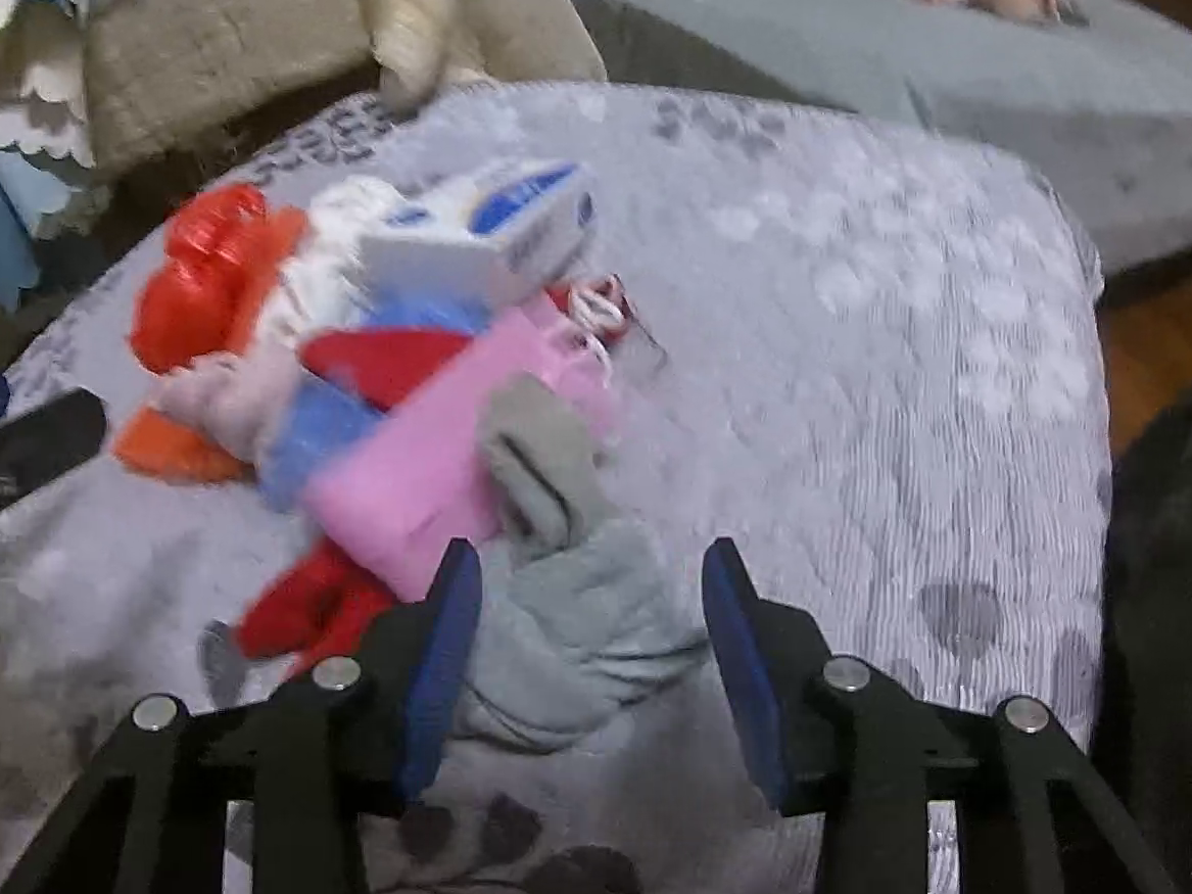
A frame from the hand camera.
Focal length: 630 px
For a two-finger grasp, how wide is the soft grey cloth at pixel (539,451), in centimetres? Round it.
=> 2cm.
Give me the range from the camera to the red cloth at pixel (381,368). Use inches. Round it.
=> 6in.
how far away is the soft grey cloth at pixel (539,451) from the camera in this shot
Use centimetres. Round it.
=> 13cm.
